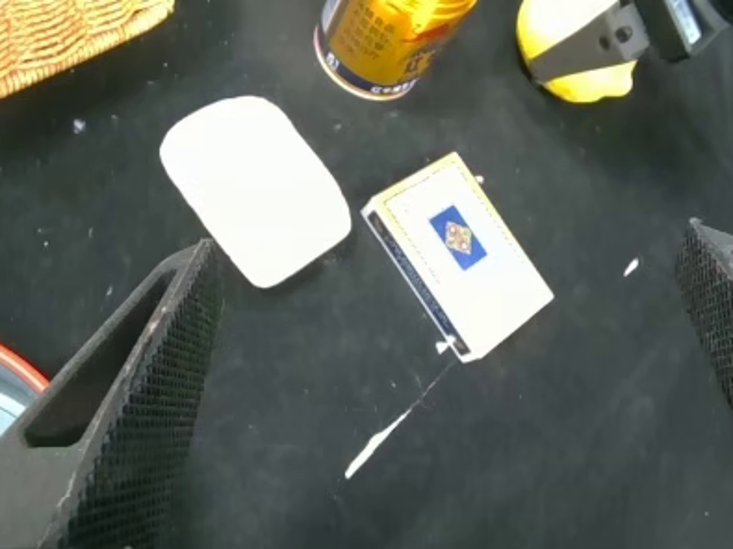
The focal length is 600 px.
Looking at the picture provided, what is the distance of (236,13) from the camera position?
0.32m

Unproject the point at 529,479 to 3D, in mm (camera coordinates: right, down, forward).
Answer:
(83, 103, 298)

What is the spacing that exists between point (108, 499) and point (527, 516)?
0.858ft

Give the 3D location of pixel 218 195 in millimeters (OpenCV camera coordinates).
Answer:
(-65, -35, 269)

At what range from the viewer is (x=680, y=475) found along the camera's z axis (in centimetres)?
33.4

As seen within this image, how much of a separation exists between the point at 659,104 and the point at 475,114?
16.4cm

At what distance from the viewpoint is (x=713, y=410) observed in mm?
358

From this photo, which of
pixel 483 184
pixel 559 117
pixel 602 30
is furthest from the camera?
pixel 559 117

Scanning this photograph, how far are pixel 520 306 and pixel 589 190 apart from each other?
11.4 centimetres

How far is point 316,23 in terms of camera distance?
0.34 metres

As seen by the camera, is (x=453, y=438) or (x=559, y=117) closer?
(x=453, y=438)

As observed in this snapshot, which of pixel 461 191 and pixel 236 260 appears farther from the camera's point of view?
pixel 461 191

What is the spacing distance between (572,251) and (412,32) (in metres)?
0.16

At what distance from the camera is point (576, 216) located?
14.28 inches

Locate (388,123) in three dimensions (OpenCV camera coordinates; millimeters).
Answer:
(13, -84, 333)

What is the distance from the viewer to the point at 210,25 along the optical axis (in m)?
0.31

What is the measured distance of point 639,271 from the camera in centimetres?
36.9

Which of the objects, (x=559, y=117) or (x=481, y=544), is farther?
(x=559, y=117)

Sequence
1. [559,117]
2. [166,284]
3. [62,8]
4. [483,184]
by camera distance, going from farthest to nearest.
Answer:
[559,117], [483,184], [62,8], [166,284]

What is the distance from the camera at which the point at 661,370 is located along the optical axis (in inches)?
13.89

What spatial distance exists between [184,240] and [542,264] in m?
0.20

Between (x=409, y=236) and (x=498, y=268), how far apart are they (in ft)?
0.17

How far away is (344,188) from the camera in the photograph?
0.31 m
